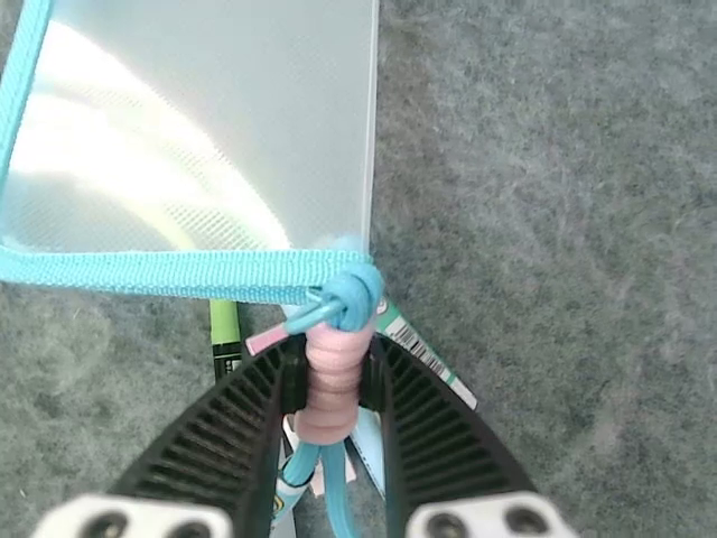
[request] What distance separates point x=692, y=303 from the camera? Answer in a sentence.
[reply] Its depth is about 203 mm.
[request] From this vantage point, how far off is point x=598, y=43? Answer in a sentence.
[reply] It's 218 mm away.
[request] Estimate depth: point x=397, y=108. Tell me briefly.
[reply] Around 208 mm.
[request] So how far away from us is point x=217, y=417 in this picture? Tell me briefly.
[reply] 97 mm or so.
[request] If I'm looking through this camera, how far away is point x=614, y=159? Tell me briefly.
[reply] 211 mm, roughly.
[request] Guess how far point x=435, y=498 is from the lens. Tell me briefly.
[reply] Looks like 82 mm.
